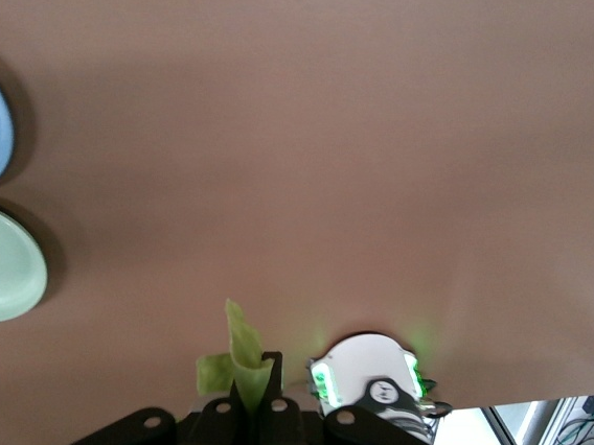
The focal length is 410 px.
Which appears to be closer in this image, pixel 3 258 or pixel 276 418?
pixel 276 418

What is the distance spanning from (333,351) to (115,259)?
385 mm

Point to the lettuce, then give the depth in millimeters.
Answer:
(236, 359), 136 millimeters

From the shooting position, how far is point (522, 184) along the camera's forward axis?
0.588 m

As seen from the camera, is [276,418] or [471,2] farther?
[471,2]

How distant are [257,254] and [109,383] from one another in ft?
1.206

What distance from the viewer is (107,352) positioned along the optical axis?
2.139 ft

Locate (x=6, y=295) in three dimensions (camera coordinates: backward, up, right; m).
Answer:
(-0.562, -0.104, -0.413)

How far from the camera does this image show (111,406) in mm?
717

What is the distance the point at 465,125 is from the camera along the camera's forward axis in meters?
0.533

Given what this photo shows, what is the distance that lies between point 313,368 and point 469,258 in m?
0.323

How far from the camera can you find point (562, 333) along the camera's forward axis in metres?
0.763

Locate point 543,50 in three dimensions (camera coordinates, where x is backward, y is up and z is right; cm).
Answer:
(-49.6, 21.0, 30.1)

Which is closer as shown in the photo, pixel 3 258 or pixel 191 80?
pixel 191 80

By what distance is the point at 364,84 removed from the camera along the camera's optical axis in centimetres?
48.9

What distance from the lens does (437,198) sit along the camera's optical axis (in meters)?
0.583

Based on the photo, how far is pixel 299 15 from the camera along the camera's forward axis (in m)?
0.444

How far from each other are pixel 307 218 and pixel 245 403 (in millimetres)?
455
